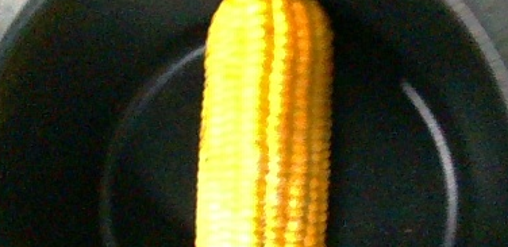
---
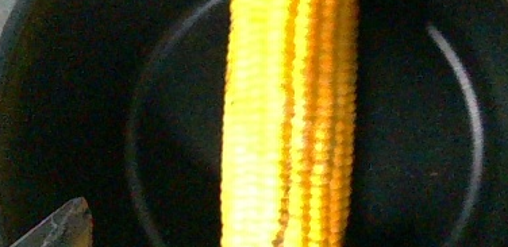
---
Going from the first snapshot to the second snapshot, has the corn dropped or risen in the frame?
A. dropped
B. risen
B
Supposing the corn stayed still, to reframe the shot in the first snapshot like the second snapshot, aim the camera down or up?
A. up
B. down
B
